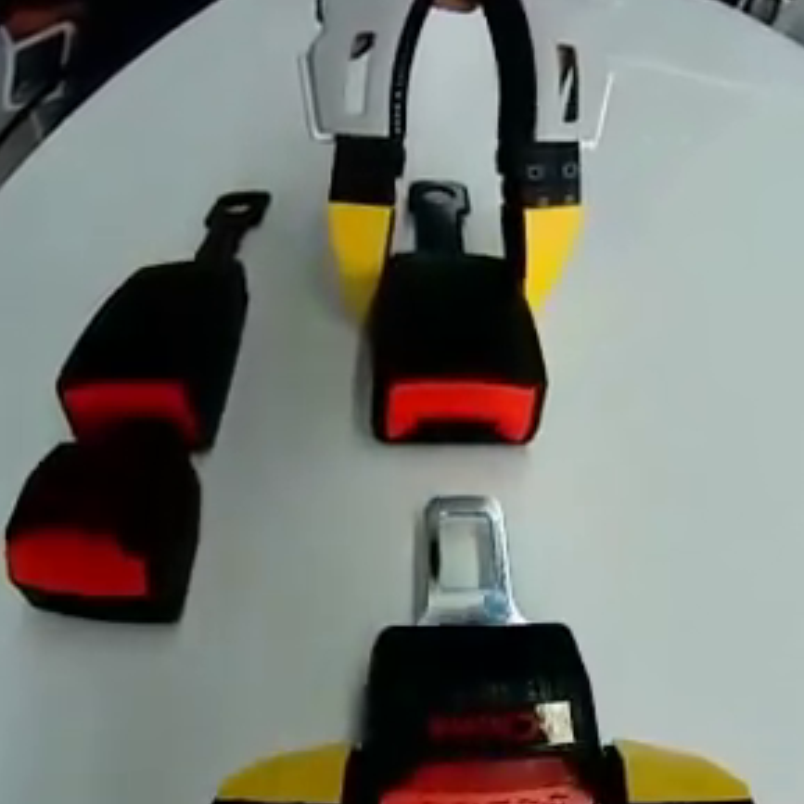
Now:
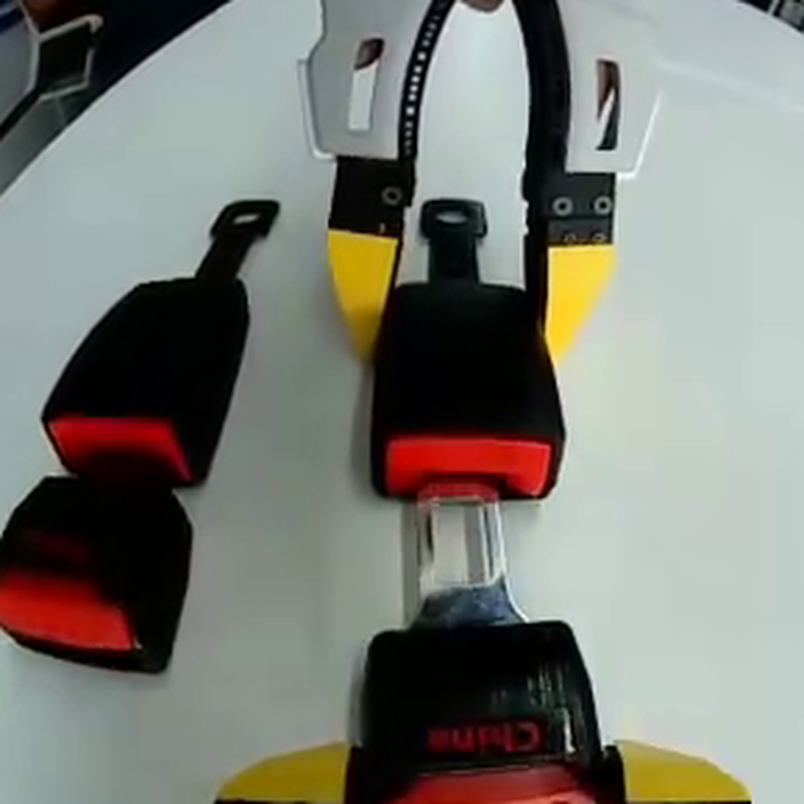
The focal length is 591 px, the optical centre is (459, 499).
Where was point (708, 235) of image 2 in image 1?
[681, 213]
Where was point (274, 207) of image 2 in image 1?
[264, 198]
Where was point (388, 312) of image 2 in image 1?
[384, 276]
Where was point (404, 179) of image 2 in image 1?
[395, 155]
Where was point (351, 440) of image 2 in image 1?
[351, 398]
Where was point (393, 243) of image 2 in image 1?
[388, 212]
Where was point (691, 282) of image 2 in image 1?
[665, 257]
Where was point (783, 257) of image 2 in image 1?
[754, 233]
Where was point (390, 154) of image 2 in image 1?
[383, 133]
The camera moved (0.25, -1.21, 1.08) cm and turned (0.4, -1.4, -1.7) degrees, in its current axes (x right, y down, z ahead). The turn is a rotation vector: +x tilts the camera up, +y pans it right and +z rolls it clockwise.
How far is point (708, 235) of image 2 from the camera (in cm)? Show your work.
Same point in image 1: (681, 213)
Lens distortion: too large to triangulate
Estimated depth ≈ 25.8 cm
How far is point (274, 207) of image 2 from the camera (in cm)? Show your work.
Same point in image 1: (264, 198)
Lens distortion: too large to triangulate
Estimated depth ≈ 23.2 cm
